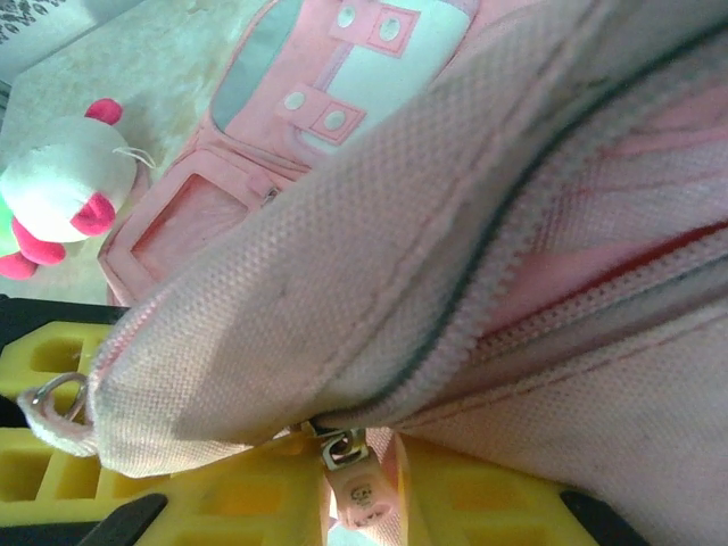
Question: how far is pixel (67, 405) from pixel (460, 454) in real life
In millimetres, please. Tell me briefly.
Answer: 90 millimeters

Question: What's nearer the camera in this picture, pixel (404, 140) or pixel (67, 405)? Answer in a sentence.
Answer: Pixel (404, 140) is the nearer one.

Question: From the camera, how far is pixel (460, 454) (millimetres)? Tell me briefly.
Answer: Maybe 75 millimeters.

